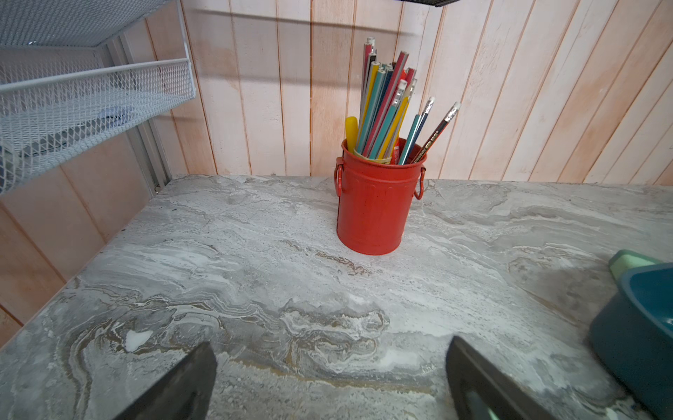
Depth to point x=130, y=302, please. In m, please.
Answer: 0.227 m
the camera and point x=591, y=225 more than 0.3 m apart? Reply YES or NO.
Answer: YES
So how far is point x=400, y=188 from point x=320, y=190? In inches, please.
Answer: 7.4 in
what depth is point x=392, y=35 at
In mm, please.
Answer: 355 mm
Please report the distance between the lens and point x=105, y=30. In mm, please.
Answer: 274 mm
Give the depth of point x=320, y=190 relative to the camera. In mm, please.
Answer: 406 mm
